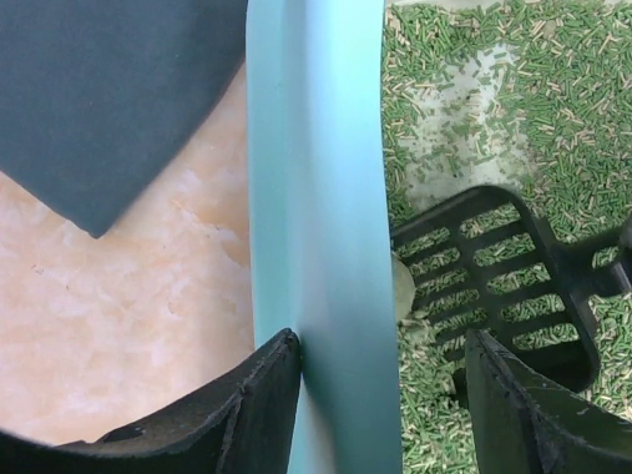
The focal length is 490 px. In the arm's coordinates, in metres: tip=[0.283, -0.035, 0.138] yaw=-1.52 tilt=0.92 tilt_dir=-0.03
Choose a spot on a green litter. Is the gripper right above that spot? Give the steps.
Green litter: at (590, 105)
Spot straight below the gripper: (384, 342)
Gap right in the picture ≈ 0.127 m
Gap up in the picture ≈ 0.123 m
Picture right, in the arm's axes = (cos(yaw), sin(yaw)) = (cos(-1.52), sin(-1.52)) = (0.051, -0.999)
Picture up, in the arm's axes = (-sin(yaw), cos(yaw)) = (0.999, 0.051)
Move = gap right × picture right + gap up × picture up = 0.127 × (0.051, -0.999) + 0.123 × (0.999, 0.051) = (0.129, -0.121) m
Goal = tip + move = (0.283, -0.035) + (0.129, -0.121) = (0.412, -0.156) m
Length of the move = √(0.129² + (-0.121)²) = 0.177 m
Lined up (within 0.02 m)? 0.177 ≥ 0.02, so no
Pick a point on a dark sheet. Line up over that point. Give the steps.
Dark sheet: at (102, 74)
Spot straight below the gripper: (384, 342)
Gap right in the picture ≈ -0.126 m
Gap up in the picture ≈ 0.121 m
Picture right, in the arm's axes = (cos(yaw), sin(yaw)) = (cos(-1.52), sin(-1.52)) = (0.051, -0.999)
Picture up, in the arm's axes = (-sin(yaw), cos(yaw)) = (0.999, 0.051)
Move = gap right × picture right + gap up × picture up = -0.126 × (0.051, -0.999) + 0.121 × (0.999, 0.051) = (0.114, 0.132) m
Goal = tip + move = (0.283, -0.035) + (0.114, 0.132) = (0.397, 0.097) m
Length of the move = √(0.114² + 0.132²) = 0.174 m
Lined up before the move (within 0.02 m)? 0.174 ≥ 0.02, so no
